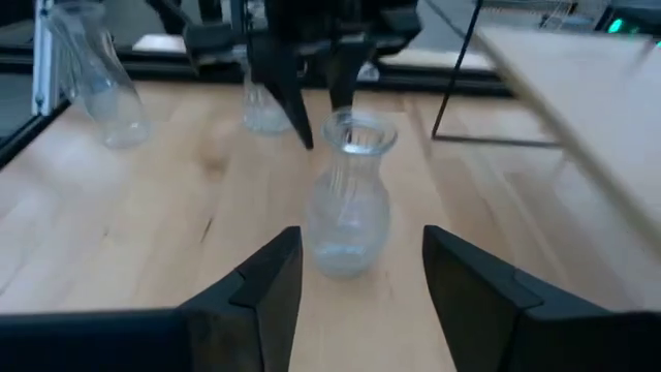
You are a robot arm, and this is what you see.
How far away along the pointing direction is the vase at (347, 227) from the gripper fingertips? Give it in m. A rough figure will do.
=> Approximately 0.13 meters.
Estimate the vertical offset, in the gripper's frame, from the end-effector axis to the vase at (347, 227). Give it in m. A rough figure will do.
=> Down by 0.07 meters.
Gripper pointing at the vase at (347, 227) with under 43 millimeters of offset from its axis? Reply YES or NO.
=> NO
